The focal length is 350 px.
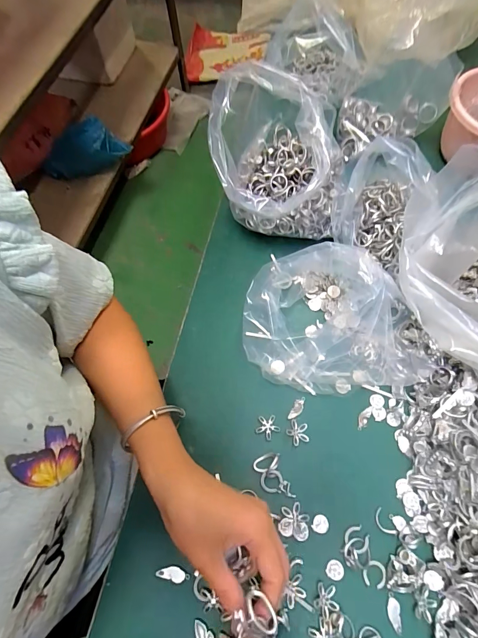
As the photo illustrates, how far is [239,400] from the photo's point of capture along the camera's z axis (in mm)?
379

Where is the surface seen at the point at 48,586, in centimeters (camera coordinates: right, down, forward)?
(-13.6, 19.1, 24.9)

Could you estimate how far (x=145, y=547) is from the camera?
327 mm

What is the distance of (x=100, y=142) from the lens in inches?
43.52

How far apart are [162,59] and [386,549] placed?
1662 millimetres

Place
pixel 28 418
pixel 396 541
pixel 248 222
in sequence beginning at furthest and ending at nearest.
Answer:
pixel 248 222 → pixel 396 541 → pixel 28 418

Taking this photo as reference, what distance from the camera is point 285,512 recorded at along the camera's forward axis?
1.107 ft

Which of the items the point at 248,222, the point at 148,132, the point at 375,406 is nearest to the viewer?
the point at 375,406

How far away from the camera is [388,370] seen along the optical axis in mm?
385

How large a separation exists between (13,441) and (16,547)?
60mm

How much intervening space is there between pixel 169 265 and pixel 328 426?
1.041m

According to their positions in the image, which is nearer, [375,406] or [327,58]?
[375,406]

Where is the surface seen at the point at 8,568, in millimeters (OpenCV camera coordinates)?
(-129, 140, 195)

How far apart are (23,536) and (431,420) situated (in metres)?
0.349

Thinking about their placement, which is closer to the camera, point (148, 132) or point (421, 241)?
point (421, 241)

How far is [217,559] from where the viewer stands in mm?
242

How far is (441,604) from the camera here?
0.306m

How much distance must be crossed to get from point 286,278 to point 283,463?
0.701ft

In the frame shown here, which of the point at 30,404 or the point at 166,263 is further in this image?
the point at 166,263

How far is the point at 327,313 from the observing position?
0.417 metres

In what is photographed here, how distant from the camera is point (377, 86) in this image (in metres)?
0.574

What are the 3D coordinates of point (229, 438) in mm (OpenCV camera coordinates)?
(-10, 125, 367)

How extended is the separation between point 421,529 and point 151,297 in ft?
3.591
